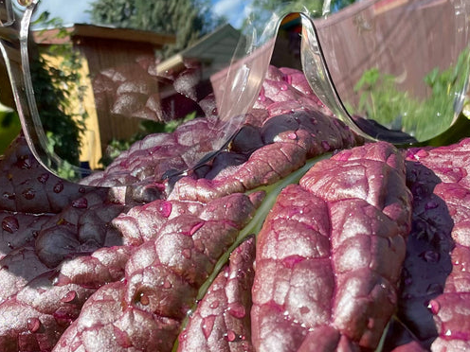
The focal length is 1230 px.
Estimate the distance between the camera and the sunglasses at pixel x=204, y=42. Roughly is fine.
34 cm.

